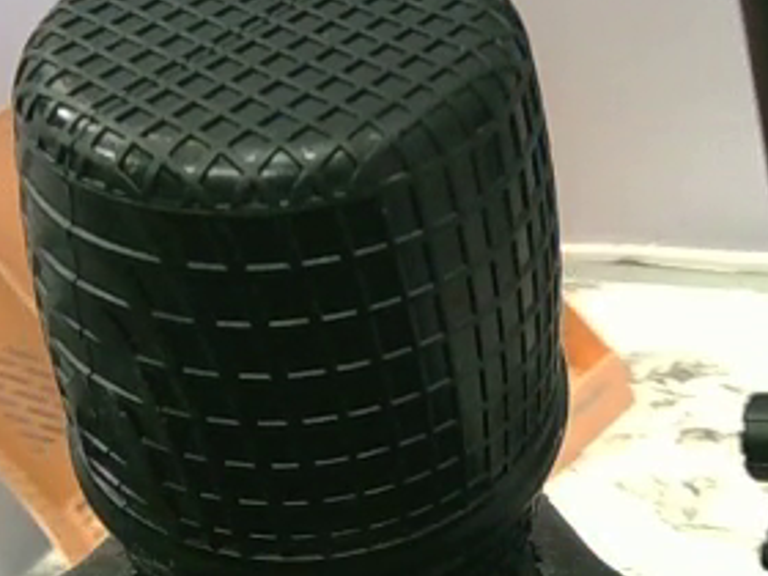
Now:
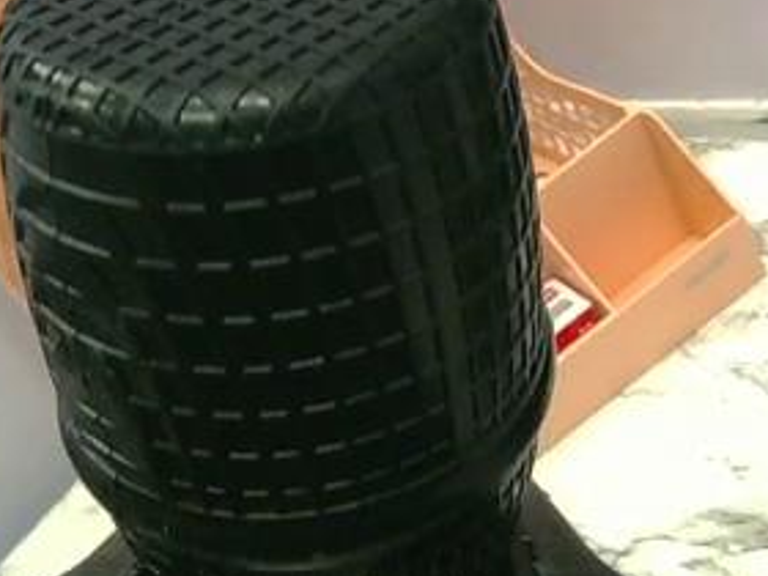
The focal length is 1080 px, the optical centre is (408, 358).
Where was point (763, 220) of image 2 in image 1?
[630, 353]
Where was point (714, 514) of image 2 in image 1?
out of view
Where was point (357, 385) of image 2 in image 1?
moved
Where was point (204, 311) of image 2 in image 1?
moved
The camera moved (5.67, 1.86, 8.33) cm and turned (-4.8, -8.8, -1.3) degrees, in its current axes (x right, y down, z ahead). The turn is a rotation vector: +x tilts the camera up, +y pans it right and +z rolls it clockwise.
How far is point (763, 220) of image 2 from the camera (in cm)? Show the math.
In image 1: (630, 353)
Lens distortion: small
With the camera's turn undone = (630, 353) rotated by (4.8, 8.8, 1.3) degrees = (812, 267)
Disparity in x = 812 - 763 = 49 px
Pixels from centre = 812 - 408 = 404 px
Depth = (focal length * move right - pixels from centre * move ahead) / disparity = (1080 * 5.67 - 404 * 8.33) / 49 = (6123.6 - 3365.32) / 49 = 2758.28 / 49 = 56.3 cm
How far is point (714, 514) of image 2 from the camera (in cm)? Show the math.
In image 1: out of view, so can't triangulate
Depth ≈ 45.4 cm
